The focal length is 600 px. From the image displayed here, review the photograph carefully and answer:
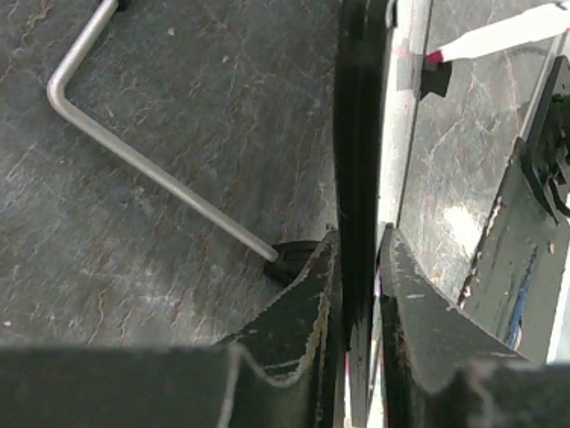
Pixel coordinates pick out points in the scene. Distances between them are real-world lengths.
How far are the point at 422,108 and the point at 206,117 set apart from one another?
17.1 centimetres

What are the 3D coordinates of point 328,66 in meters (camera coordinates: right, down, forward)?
(0.022, -0.075, 0.297)

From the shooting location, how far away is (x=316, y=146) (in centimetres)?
28.0

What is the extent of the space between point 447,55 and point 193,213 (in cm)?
10.7

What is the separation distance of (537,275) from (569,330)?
0.072 m

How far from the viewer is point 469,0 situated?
43.9 centimetres

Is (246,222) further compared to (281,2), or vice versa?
(281,2)

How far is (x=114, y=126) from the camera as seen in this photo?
0.679 feet

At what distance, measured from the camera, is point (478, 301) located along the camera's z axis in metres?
0.372

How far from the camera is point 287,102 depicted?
0.885 feet

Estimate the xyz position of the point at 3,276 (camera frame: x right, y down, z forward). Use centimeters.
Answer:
(-7.6, 1.7, 17.7)

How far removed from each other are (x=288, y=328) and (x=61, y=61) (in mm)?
142

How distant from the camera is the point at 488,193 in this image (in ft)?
1.347

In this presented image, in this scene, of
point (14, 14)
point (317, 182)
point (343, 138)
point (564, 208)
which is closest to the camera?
point (343, 138)

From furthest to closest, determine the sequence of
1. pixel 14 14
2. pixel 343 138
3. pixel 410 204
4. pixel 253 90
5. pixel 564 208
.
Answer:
1. pixel 564 208
2. pixel 410 204
3. pixel 253 90
4. pixel 14 14
5. pixel 343 138

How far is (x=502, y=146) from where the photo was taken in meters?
0.442

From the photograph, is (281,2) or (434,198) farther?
(434,198)

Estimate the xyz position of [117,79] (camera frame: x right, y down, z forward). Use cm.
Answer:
(-5.7, -4.6, 21.0)

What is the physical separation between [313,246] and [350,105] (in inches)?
7.01

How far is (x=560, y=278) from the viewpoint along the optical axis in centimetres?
47.4

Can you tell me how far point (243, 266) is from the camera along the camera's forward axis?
238 mm

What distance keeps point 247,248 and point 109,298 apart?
0.060 meters

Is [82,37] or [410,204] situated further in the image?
[410,204]
